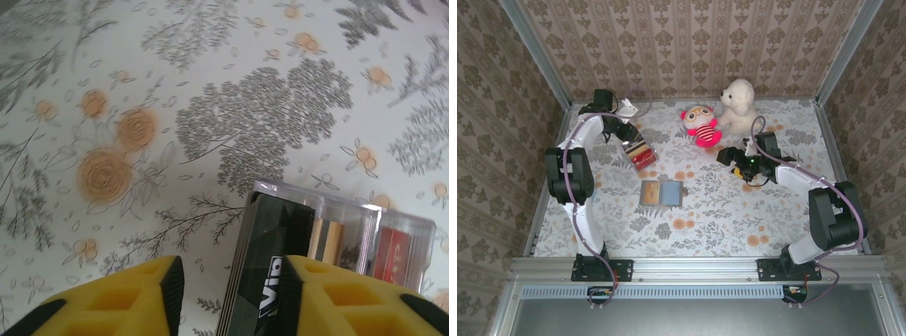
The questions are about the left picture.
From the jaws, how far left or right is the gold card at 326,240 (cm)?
right: 4.8
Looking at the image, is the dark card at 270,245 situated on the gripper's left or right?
right
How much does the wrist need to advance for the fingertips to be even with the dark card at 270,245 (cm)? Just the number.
3.2
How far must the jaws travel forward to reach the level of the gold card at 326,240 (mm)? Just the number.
37
